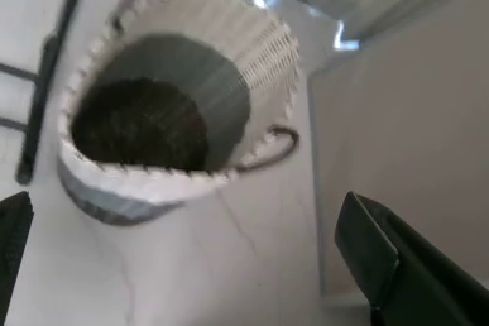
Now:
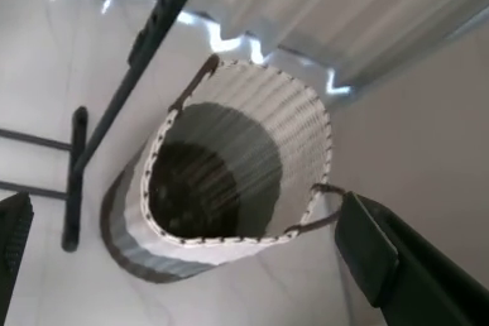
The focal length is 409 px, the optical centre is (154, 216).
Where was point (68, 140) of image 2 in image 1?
[34, 69]
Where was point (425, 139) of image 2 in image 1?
[422, 99]
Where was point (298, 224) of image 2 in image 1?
[240, 164]
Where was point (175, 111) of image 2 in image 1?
[110, 28]
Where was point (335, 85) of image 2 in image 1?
[343, 38]
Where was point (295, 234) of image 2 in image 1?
[234, 175]
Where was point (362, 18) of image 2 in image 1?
out of view
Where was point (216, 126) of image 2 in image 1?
[186, 63]
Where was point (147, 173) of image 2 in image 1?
[71, 92]
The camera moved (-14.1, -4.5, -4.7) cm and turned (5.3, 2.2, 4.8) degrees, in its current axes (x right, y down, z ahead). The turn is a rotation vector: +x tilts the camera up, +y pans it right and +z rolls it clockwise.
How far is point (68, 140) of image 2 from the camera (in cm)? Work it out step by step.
In image 1: (34, 69)
Lens distortion: small
With the camera's turn undone = (34, 69) rotated by (-5.3, -2.2, -4.8) degrees = (10, 120)
Shift in x = 10 - 68 = -58 px
Pixels from centre = 10 - 154 = -144 px
Depth = (focal length * move right - pixels from centre * move ahead) / shift = (409 * (-14.1) - (-144) * (-4.7)) / (-58) = (-5766.9 - 676.8) / (-58) = -6443.7 / (-58) = 111.1 cm
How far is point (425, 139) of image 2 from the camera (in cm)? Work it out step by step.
In image 1: (422, 99)
Lens distortion: too large to triangulate
Depth by eye: about 117.6 cm
